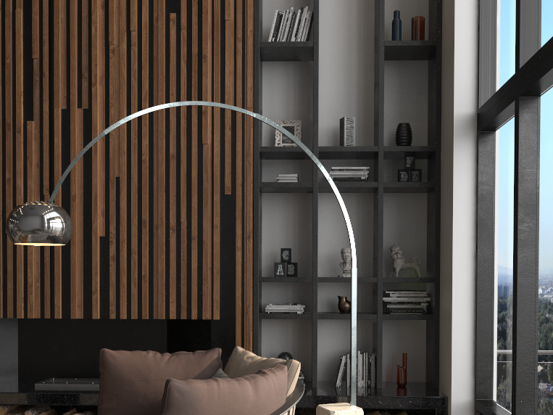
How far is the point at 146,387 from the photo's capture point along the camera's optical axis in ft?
12.1

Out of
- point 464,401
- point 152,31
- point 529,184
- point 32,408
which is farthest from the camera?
point 152,31

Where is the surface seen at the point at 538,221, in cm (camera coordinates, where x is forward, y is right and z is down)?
(360, 148, 8)

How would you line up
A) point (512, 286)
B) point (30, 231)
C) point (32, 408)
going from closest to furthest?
point (30, 231), point (512, 286), point (32, 408)

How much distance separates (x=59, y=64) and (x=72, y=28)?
283 mm

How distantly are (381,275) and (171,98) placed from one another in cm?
211

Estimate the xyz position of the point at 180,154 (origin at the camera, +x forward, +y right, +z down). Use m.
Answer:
(4.96, -0.73, -0.40)

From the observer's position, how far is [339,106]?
5435mm

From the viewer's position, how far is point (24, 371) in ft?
17.3

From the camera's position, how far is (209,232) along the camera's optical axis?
487cm

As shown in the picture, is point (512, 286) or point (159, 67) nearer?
point (512, 286)

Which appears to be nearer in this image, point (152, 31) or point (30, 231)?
point (30, 231)

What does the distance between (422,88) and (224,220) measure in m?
2.01

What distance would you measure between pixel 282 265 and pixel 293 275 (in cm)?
12

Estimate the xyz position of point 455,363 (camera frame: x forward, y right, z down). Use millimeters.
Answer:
(4416, 1280, 1112)

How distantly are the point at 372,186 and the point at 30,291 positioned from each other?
9.10ft

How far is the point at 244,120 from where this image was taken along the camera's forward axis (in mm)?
4964

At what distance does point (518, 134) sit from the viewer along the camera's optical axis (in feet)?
12.1

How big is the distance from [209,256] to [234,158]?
2.53 ft

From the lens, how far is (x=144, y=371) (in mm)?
3727

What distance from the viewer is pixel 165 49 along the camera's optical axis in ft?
16.6

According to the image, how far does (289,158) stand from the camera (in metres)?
5.36

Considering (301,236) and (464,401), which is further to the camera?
(301,236)
